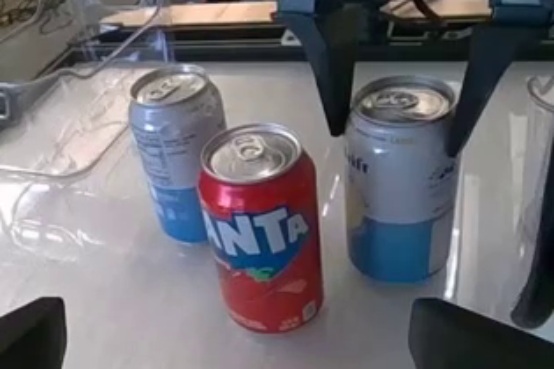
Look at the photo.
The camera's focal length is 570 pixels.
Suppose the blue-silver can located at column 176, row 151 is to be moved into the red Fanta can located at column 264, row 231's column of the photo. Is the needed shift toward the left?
no

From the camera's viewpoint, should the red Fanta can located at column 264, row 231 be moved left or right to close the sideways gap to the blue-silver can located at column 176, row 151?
left

